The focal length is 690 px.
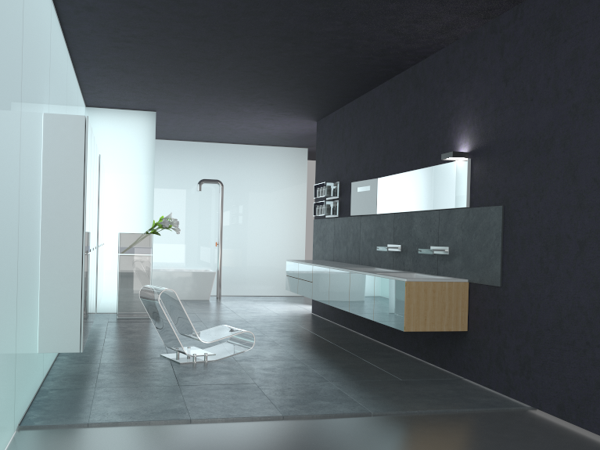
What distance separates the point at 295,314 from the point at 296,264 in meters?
1.87

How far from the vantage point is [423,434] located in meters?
5.35

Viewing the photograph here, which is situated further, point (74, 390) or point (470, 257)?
point (470, 257)

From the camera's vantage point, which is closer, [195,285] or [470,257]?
[470,257]

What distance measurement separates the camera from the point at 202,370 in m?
7.58

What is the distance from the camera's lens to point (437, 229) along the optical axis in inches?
325

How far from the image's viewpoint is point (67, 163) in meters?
6.45

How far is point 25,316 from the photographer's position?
5523 mm

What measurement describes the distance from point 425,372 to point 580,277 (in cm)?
264

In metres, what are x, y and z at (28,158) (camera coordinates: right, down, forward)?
(-2.16, -0.53, 5.53)

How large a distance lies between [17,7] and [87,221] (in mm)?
2393

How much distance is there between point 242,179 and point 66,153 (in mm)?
10861

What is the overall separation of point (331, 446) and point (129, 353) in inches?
168

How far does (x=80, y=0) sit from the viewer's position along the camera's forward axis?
274 inches

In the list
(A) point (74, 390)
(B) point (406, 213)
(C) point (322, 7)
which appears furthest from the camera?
(B) point (406, 213)

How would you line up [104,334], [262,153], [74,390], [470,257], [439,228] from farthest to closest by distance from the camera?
[262,153], [104,334], [439,228], [470,257], [74,390]

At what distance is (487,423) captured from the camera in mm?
5755

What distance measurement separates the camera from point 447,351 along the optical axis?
7925 millimetres

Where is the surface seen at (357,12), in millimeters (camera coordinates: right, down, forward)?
(586, -2153, 7095)

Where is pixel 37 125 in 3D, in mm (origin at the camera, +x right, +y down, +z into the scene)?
(-2281, -864, 6063)

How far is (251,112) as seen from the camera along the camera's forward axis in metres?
12.9

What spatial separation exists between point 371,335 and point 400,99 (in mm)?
3480
